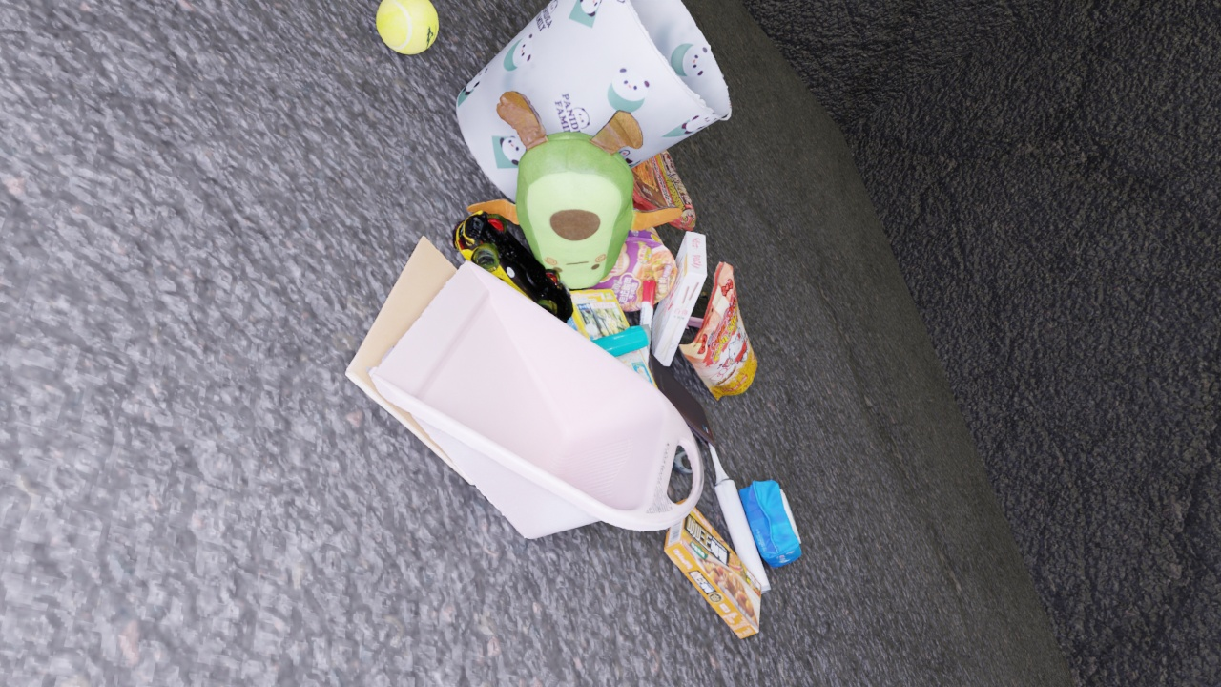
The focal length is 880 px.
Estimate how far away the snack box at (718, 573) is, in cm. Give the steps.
Edges: (670, 527), (759, 631)
True span across the line of sight: about 15.2 cm
Span in pixels = sqrt((759 - 670)^2 + (631 - 527)^2) = 137 px
Depth = focal length * true span / span in pixels = 880 * 15.2 / 137 = 97.6 cm
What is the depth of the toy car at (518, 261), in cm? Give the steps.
Edges: (453, 230), (573, 306)
True span across the line of sight: about 14.7 cm
Span in pixels = sqrt((573 - 453)^2 + (306 - 230)^2) = 142 px
Depth = focal length * true span / span in pixels = 880 * 14.7 / 142 = 91.1 cm
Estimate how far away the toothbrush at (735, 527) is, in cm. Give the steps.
Edges: (711, 445), (762, 592)
True span across the line of sight: about 19.3 cm
Span in pixels = sqrt((762 - 711)^2 + (592 - 445)^2) = 156 px
Depth = focal length * true span / span in pixels = 880 * 19.3 / 156 = 108.9 cm
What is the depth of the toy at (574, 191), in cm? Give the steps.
Edges: (504, 92), (669, 222)
True span across the line of sight: about 22.0 cm
Span in pixels = sqrt((669 - 504)^2 + (222 - 92)^2) = 210 px
Depth = focal length * true span / span in pixels = 880 * 22.0 / 210 = 92.2 cm
